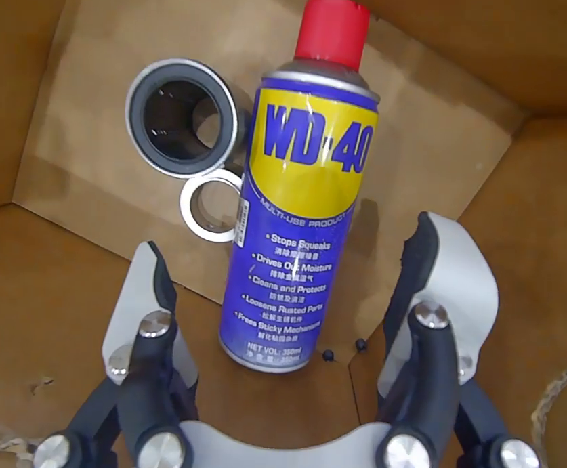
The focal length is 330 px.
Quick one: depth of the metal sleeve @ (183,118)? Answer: 7.4 in
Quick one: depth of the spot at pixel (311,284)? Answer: 6.7 in
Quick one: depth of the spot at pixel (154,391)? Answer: 2.7 in
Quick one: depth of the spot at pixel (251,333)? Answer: 7.1 in
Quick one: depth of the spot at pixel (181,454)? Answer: 2.2 in
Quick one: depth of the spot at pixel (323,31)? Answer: 5.6 in
